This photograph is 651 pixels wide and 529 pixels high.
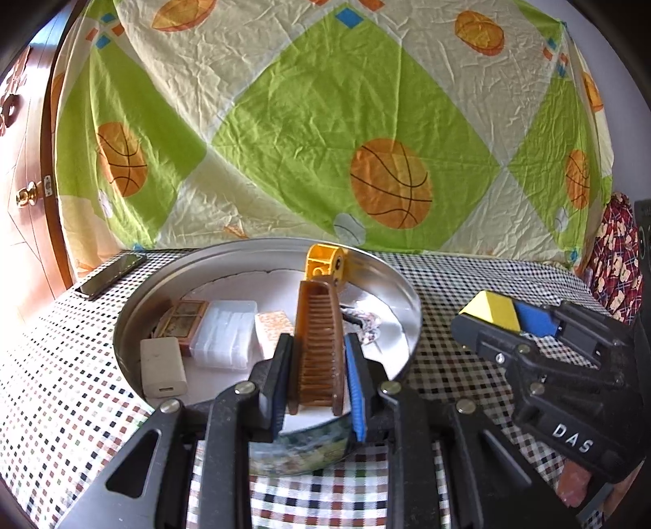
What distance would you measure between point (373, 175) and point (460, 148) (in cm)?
17.7

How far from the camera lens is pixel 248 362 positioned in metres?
0.196

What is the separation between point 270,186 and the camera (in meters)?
0.398

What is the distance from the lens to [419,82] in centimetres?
29.0

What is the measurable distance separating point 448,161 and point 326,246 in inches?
11.24

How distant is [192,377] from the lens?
184 millimetres

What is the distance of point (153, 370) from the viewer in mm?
153

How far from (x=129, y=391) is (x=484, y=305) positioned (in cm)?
28.3

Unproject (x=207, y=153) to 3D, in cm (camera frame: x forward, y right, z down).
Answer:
(36.5, -19.3, -21.8)

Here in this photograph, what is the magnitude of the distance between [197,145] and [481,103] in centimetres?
52.2

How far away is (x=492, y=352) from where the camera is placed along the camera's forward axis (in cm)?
9.9

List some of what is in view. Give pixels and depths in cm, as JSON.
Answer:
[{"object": "brown comb", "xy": [318, 337], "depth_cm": 12.2}, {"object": "round metal tin", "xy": [390, 280], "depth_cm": 25.3}]

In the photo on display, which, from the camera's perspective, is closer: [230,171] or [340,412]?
[340,412]

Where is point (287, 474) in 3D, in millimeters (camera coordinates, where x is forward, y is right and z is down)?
(121, -20, 125)

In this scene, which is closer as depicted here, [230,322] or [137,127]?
[230,322]

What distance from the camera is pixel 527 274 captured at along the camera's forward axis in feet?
1.323

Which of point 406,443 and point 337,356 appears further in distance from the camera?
point 337,356

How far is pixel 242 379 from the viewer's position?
0.189m
